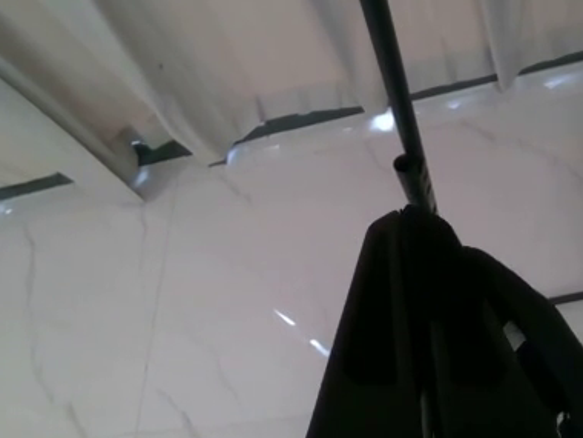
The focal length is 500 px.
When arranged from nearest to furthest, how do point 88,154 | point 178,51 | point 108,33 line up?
point 108,33 < point 178,51 < point 88,154

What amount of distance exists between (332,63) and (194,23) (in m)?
0.387

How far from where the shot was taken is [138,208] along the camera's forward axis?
5.783 feet

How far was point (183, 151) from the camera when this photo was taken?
70.46 inches

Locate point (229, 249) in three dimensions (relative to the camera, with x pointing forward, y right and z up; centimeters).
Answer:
(153.3, -17.7, -9.5)

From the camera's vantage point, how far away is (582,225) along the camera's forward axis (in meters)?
1.135

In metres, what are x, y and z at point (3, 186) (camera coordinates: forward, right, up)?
(2.034, -1.066, 0.117)

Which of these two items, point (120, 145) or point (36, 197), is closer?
point (120, 145)

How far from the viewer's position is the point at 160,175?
179.8cm

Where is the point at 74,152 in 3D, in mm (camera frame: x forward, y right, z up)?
(1609, -642, 196)

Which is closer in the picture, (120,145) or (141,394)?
(141,394)

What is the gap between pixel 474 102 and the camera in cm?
143.9

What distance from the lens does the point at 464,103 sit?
1451 mm

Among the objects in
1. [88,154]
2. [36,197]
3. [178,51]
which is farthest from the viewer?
[36,197]

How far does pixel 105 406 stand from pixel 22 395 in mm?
312

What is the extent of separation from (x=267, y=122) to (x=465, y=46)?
667 millimetres

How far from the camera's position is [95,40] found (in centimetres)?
130.4

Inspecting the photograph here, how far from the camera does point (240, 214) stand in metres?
1.584

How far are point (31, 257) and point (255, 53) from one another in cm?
107.1

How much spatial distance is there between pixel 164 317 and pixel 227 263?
239 millimetres

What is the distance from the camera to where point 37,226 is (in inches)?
75.24

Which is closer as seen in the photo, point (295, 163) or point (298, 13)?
point (298, 13)

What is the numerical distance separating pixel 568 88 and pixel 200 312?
1235mm
